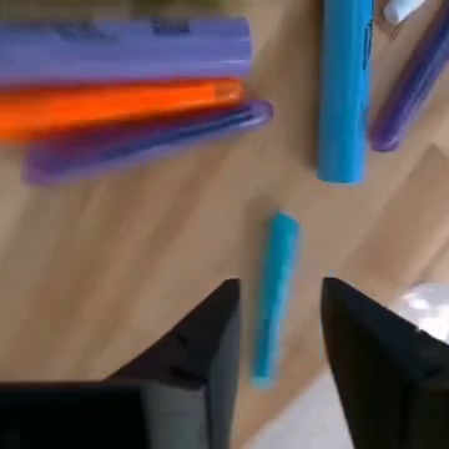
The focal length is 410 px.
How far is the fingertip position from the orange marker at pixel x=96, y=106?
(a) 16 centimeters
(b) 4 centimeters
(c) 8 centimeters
(c)
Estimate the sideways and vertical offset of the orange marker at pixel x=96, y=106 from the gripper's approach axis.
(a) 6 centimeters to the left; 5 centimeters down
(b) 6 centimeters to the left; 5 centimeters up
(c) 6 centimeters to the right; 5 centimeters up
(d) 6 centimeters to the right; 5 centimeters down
(b)
